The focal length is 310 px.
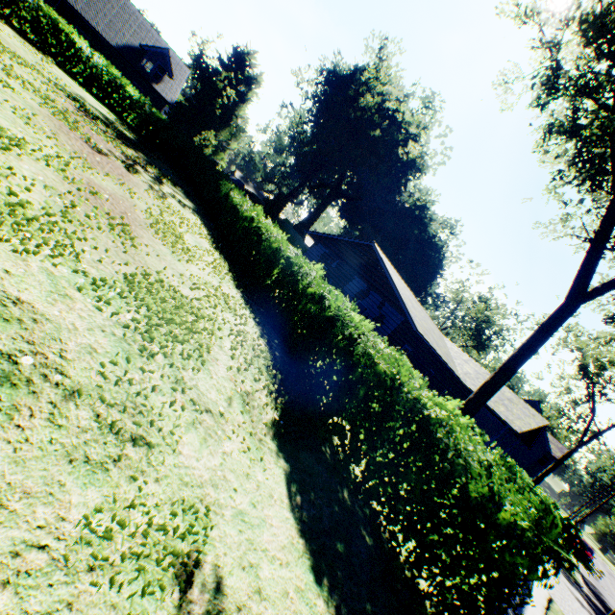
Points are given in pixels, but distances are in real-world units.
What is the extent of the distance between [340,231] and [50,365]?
225 feet

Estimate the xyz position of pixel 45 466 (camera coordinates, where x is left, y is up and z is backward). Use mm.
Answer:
(2626, -1595, -3084)

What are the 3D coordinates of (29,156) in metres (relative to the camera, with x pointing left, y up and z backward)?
(5.86, 3.19, -6.48)

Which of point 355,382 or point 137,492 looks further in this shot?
point 355,382

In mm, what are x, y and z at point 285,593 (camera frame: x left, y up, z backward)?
(295, -3897, -4191)

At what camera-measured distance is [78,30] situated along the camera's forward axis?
86.4 ft

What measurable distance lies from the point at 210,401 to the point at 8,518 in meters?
2.84

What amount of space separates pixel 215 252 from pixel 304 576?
34.8 feet

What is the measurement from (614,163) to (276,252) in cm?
1504

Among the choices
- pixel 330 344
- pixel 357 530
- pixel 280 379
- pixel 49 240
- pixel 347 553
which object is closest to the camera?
pixel 49 240

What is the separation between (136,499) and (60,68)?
27.2 metres

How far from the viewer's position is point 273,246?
1294 cm

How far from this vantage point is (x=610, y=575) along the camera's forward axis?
47562 mm

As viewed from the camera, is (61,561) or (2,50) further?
(2,50)

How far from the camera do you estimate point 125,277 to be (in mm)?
5523

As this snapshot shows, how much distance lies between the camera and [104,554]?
3.02m

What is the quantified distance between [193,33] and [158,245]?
6665 cm

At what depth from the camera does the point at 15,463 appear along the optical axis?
9.57ft

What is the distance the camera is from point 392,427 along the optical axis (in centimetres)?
676

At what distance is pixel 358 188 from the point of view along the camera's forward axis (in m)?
54.1

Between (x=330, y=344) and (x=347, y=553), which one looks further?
(x=330, y=344)

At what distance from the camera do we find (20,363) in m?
3.23

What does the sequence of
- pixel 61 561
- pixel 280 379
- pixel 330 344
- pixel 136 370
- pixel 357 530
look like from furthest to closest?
pixel 330 344, pixel 280 379, pixel 357 530, pixel 136 370, pixel 61 561
